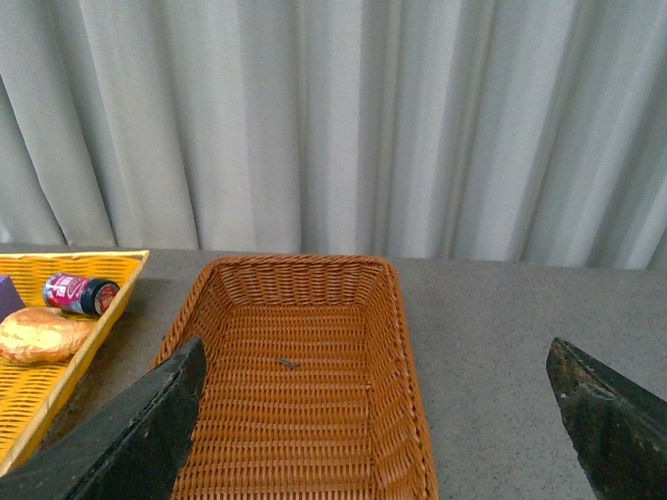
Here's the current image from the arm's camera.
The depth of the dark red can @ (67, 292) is 50.5 centimeters.
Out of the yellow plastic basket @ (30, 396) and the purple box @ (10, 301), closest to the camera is the yellow plastic basket.
